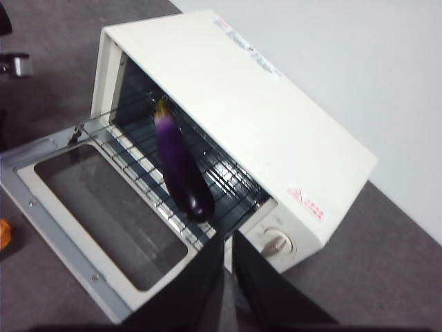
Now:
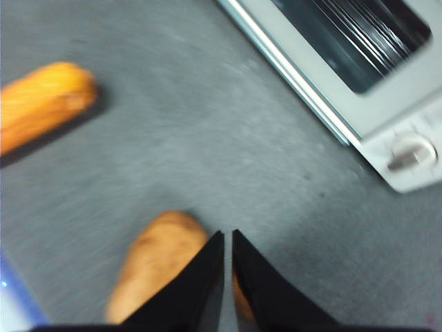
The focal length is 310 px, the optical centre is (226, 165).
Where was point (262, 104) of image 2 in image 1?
[153, 231]
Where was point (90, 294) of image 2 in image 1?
out of view
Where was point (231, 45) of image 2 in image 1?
[130, 187]
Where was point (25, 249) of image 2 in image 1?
out of view
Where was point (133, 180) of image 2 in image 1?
[42, 307]
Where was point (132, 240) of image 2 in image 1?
out of view
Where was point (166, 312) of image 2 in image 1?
on the gripper
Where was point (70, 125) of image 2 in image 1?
out of view
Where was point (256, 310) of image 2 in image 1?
on the gripper
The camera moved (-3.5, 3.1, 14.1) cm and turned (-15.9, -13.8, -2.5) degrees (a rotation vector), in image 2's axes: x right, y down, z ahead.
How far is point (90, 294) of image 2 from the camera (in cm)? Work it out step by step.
Same point in image 1: out of view, so can't triangulate
Estimated depth ≈ 25.1 cm
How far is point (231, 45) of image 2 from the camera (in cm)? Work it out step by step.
Same point in image 1: (130, 187)
Lens distortion: small
With the camera's turn undone = (130, 187) rotated by (15.9, 13.8, 2.5) degrees = (208, 98)
Disparity in y = 98 − 45 = 53 px
Pixels from centre = 98 − 165 = -67 px
Depth = (focal length × move down − pixels from centre × move ahead) ÷ disparity = (310 × 3.1 − (-67) × 14.1) ÷ 53 = (961 − (-944.7)) ÷ 53 = 1905.7 ÷ 53 = 36.0 cm
